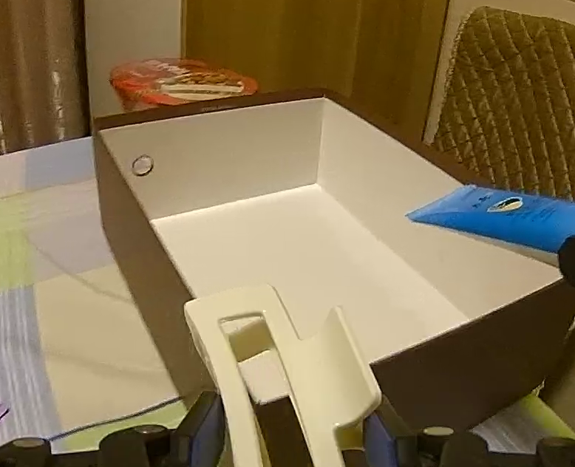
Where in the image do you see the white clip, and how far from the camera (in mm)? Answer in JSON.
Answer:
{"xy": [286, 393], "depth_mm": 149}

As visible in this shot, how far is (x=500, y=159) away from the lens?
0.833 m

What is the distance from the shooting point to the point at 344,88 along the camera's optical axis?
92.3 centimetres

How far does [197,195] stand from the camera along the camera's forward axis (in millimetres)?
546

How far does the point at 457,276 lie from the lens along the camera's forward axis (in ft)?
1.455

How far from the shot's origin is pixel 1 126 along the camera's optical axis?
1.412 m

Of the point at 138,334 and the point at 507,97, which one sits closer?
the point at 138,334

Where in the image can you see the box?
(131, 216)

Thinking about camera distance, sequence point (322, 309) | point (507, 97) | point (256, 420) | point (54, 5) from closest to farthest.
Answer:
point (256, 420) < point (322, 309) < point (507, 97) < point (54, 5)

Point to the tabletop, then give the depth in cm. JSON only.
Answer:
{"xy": [35, 275], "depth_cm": 45.4}

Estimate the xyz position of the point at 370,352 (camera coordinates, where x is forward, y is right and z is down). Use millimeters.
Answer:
(407, 63, 90)

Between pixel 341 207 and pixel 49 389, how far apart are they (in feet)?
1.141

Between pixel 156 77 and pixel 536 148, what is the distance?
55.3 centimetres

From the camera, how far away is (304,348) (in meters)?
0.159

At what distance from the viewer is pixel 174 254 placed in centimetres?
49.4

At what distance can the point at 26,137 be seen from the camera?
147.1 cm

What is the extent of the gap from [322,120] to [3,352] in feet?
1.258

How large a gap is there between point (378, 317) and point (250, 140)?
221 mm

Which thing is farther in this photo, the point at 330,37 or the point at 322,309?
the point at 330,37

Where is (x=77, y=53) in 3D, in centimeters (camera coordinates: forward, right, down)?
(139.5, -58.0, -50.5)
